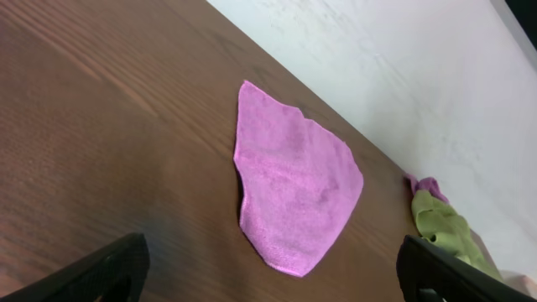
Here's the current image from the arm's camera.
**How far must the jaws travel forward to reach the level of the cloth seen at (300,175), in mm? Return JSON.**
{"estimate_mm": 272}

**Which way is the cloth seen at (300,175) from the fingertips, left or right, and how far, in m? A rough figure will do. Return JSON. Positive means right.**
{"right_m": 0.04}

